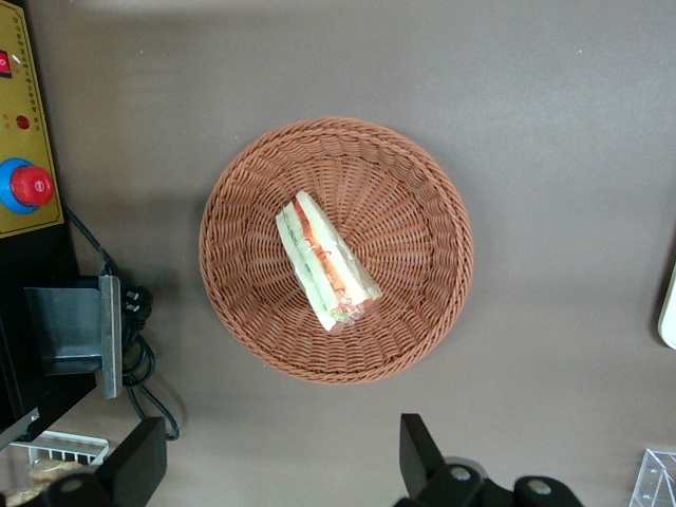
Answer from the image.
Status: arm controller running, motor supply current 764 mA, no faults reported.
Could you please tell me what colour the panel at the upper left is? The panel is yellow.
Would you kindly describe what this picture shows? A wrapped sandwich lies in a round brown woven basket on a grey surface, with a yellow control panel, some black cables and dark gripper parts around the edges.
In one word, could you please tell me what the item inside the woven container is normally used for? Eating
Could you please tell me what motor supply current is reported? The reported motor supply current is 764 mA.
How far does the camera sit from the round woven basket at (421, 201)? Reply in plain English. Somewhere near 0.448 meters.
